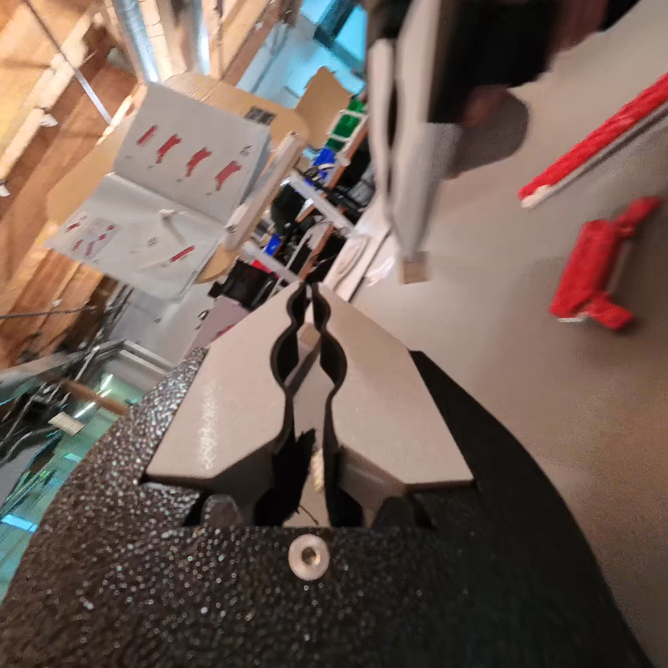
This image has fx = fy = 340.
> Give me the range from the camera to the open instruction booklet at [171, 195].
15.9 in
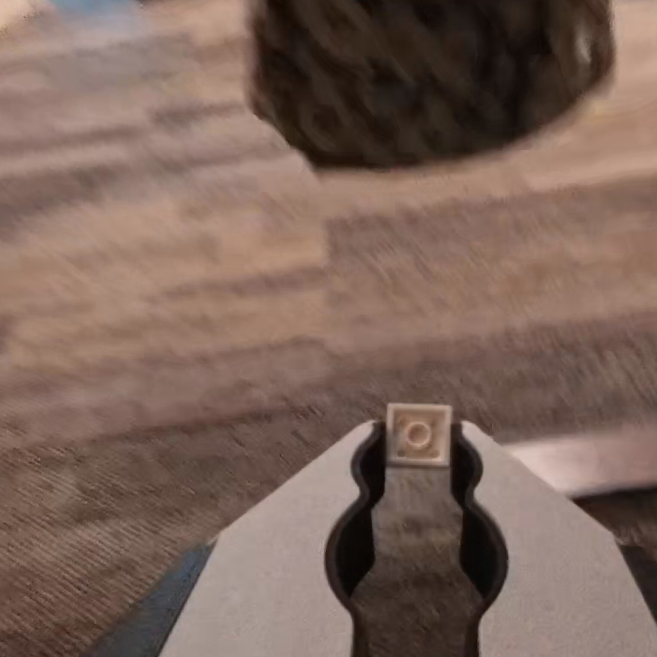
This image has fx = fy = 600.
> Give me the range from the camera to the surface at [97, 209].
56.3 in
